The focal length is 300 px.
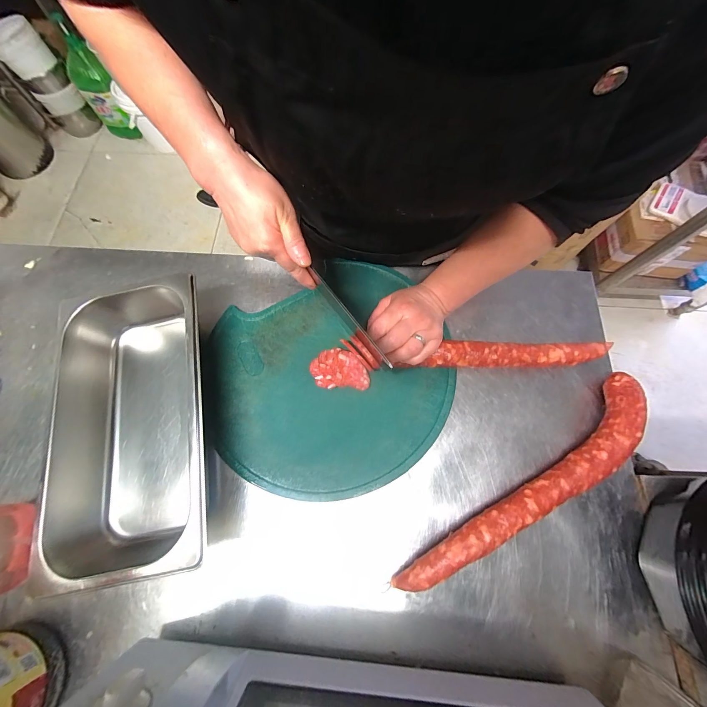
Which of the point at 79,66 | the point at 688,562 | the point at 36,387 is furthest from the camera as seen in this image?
the point at 79,66

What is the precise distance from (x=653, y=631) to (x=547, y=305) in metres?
0.38

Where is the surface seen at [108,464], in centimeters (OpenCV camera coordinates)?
(-29.6, 13.4, 36.2)

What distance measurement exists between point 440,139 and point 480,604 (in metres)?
0.43

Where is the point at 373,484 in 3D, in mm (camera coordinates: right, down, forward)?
(24, 155, 354)

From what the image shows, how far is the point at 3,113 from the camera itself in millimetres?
1378

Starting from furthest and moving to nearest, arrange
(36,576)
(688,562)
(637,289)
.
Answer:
(637,289)
(36,576)
(688,562)

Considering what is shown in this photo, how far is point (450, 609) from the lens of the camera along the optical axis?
0.32 m

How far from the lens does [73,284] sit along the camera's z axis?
1.468ft

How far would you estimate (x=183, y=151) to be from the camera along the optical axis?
27.2 centimetres

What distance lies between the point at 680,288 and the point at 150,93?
1.63m

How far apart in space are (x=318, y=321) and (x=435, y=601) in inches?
13.94

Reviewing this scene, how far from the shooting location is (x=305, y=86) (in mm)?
179

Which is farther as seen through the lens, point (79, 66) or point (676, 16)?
point (79, 66)

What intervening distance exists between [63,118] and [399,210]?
7.456ft

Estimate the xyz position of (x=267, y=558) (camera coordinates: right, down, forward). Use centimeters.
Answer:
(-9.8, 23.3, 34.1)

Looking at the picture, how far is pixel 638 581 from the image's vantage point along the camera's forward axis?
1.054ft

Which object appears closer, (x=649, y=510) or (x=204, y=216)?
(x=649, y=510)

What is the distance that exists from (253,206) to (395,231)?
0.14m

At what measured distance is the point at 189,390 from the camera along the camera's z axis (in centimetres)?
38.4

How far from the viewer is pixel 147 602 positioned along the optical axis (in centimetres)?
32.8

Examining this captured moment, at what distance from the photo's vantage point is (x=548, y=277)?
444mm

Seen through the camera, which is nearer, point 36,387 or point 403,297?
point 403,297
